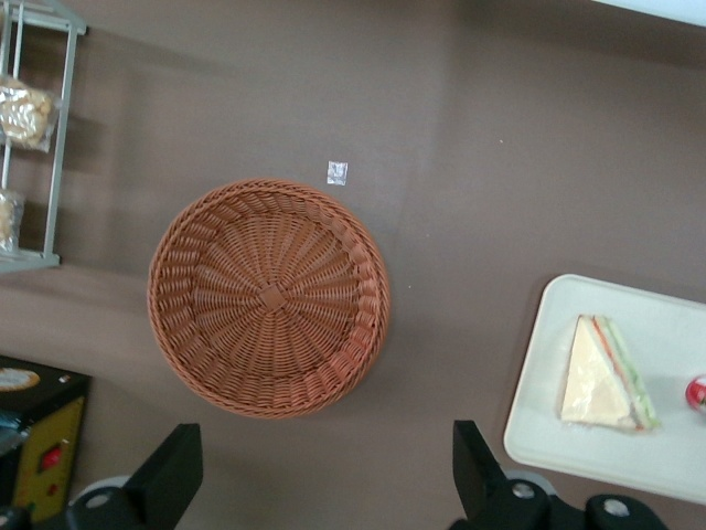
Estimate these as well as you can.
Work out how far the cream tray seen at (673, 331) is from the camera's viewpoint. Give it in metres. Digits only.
0.568

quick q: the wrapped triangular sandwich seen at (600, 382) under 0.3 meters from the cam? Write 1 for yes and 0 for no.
0

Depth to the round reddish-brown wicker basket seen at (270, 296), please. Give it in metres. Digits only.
0.559

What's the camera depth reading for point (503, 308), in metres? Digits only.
0.571

